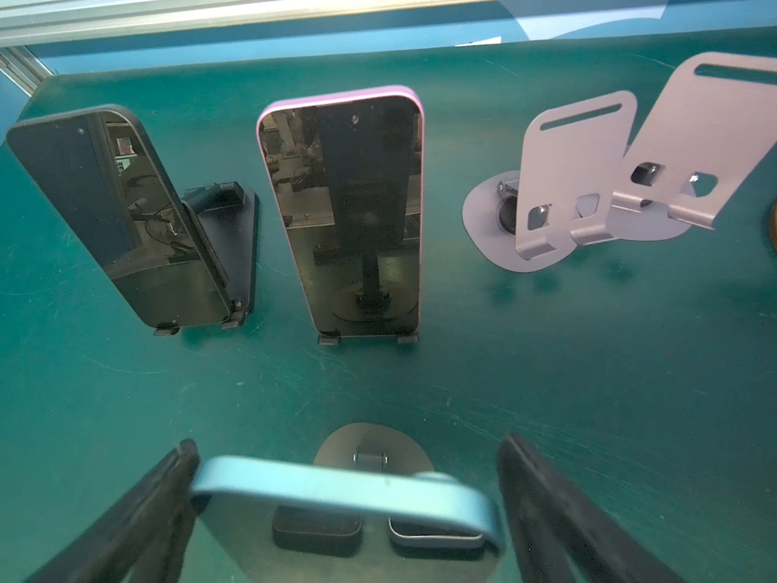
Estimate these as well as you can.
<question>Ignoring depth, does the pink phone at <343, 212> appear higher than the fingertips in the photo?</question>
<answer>Yes</answer>
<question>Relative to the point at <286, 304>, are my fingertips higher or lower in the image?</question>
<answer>Lower</answer>
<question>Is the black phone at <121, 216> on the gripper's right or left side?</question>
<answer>left</answer>
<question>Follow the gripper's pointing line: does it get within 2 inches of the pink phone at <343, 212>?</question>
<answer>Yes</answer>
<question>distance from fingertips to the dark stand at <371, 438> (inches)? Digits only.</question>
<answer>5.3</answer>
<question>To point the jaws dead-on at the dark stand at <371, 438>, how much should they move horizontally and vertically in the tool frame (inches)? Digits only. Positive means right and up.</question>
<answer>[+0.8, -4.1]</answer>
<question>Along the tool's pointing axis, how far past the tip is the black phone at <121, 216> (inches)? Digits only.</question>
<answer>4.8</answer>
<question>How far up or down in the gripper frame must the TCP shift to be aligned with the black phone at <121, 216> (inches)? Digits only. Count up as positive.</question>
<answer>+1.1</answer>
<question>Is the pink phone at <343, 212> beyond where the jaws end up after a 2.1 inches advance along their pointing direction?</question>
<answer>Yes</answer>
